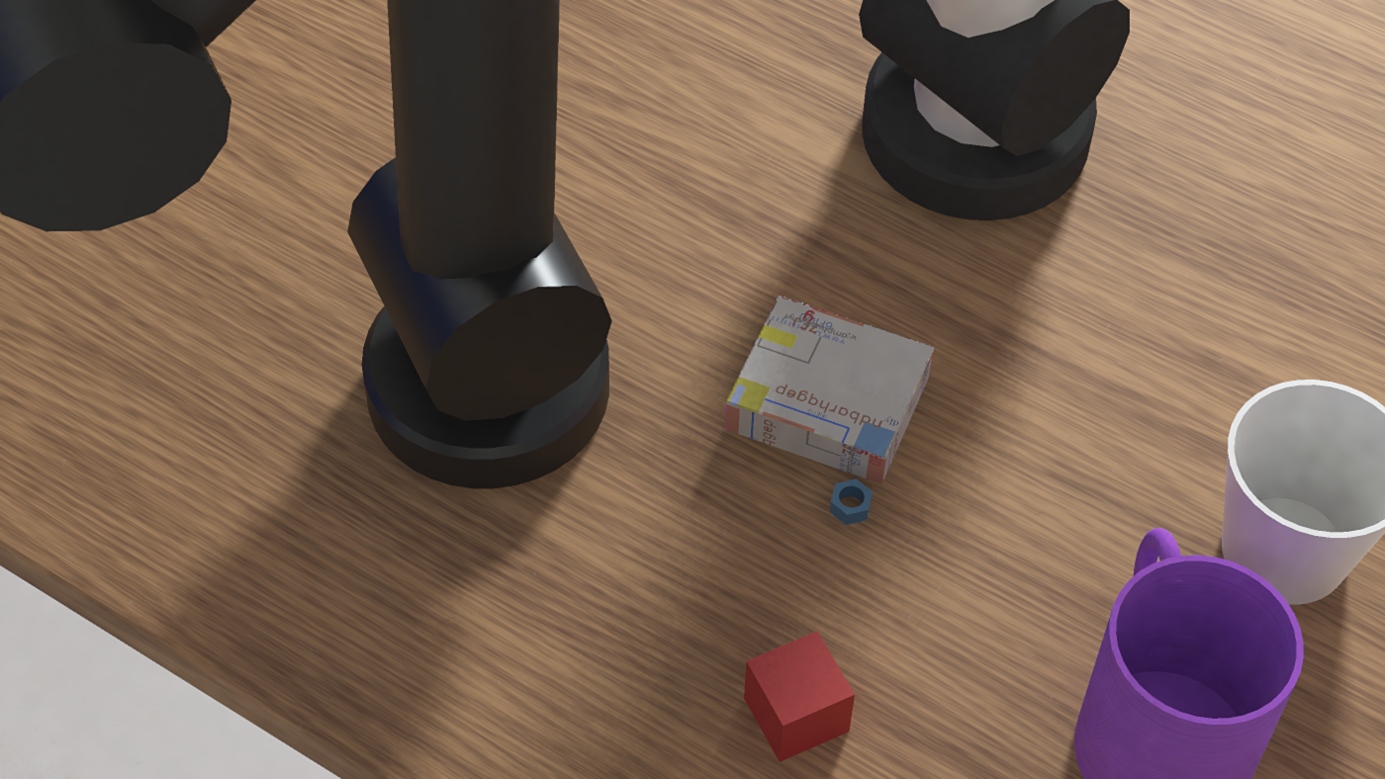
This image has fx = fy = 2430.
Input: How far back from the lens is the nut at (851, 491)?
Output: Maybe 1.24 meters.
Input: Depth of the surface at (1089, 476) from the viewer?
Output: Estimated at 1.25 meters.
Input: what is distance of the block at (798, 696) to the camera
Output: I'd estimate 1.13 meters.
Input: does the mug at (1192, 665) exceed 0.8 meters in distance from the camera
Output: yes
